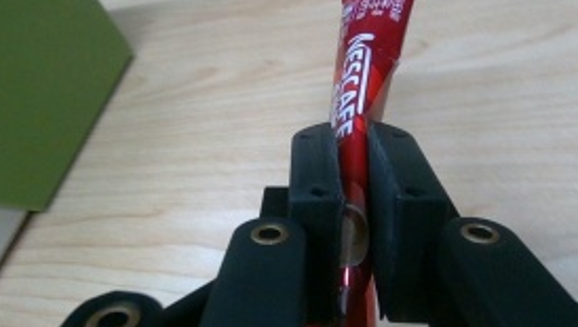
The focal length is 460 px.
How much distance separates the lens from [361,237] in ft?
0.297

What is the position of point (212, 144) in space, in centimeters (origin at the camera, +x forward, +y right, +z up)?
(22.8, -3.8, 1.0)

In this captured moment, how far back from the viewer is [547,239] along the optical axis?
0.153 meters

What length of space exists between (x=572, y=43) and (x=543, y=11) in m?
0.027

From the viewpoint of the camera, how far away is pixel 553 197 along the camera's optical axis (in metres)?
0.161

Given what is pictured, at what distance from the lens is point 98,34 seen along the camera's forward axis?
0.266 m

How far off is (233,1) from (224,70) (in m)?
0.074

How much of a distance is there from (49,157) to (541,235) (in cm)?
22.2

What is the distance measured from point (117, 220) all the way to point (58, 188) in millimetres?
49

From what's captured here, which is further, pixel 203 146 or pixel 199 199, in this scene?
pixel 203 146

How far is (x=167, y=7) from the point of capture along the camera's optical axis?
0.330 metres

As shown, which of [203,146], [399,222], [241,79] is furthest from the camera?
[241,79]

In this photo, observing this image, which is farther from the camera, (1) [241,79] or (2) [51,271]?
(1) [241,79]

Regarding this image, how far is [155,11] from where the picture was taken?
331 millimetres

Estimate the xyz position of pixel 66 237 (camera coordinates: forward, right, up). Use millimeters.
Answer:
(219, -104, -34)

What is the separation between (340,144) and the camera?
0.332ft

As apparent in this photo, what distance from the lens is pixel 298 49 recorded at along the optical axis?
255 millimetres

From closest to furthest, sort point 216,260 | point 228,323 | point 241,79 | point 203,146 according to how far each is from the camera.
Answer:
point 228,323
point 216,260
point 203,146
point 241,79

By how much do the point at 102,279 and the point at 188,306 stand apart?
0.479ft

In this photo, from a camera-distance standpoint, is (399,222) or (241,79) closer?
(399,222)

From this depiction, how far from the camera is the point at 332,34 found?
25.4cm

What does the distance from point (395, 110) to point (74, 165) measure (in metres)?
0.170

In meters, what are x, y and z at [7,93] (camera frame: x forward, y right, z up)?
(0.211, -0.129, 0.032)
